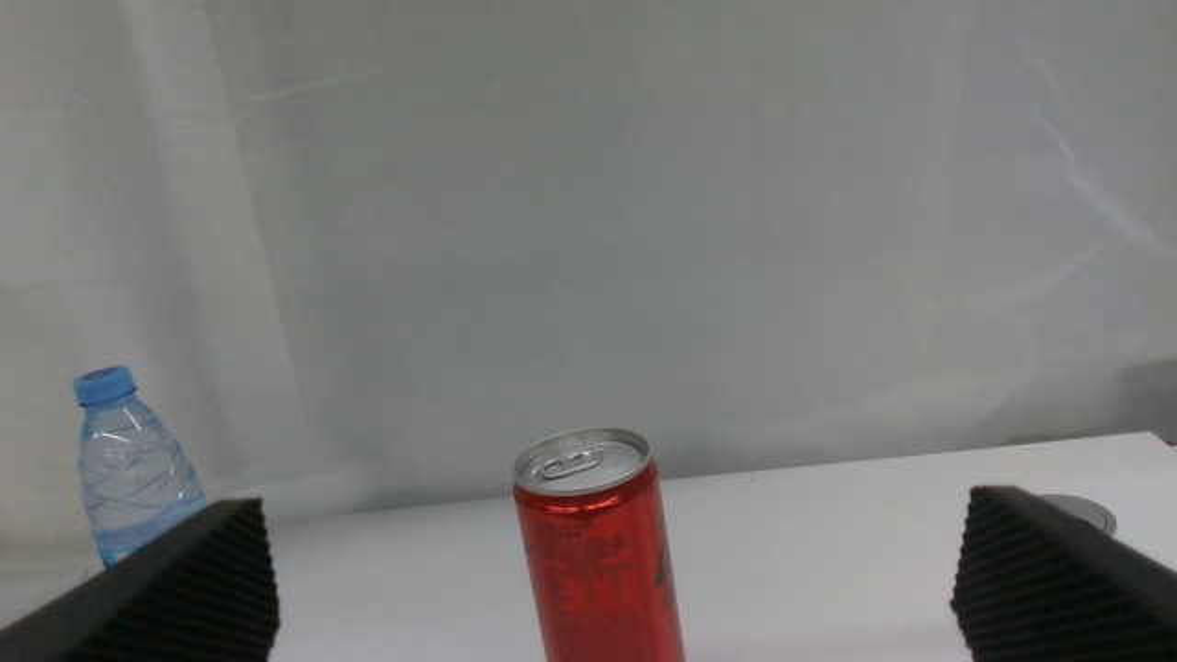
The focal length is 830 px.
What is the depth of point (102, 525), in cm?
50.2
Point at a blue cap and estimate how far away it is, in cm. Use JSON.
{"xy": [103, 385], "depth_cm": 49.8}
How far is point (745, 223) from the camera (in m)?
0.562
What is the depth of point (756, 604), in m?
0.448
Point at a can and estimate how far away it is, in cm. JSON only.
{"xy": [585, 471], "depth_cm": 30.5}
